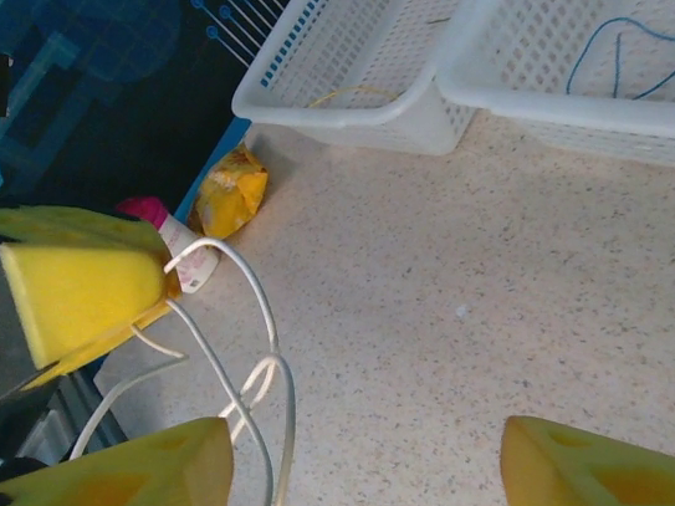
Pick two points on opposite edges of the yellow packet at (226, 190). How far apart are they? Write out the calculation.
Real size ≈ 7.6 cm
Edge pixels: (203, 179), (258, 206)
Apparent size = √((258 - 203)² + (206 - 179)²) = 61 px
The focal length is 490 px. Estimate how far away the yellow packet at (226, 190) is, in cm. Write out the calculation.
Distance from the camera = focal length · real size / apparent size = 490 · 7.6 / 61 = 61.0 cm
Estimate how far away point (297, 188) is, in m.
0.555
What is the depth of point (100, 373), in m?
0.644
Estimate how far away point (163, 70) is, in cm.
67.6
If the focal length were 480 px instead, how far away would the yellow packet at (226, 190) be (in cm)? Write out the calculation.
Distance from the camera = focal length · real size / apparent size = 480 · 7.6 / 61 = 59.8 cm
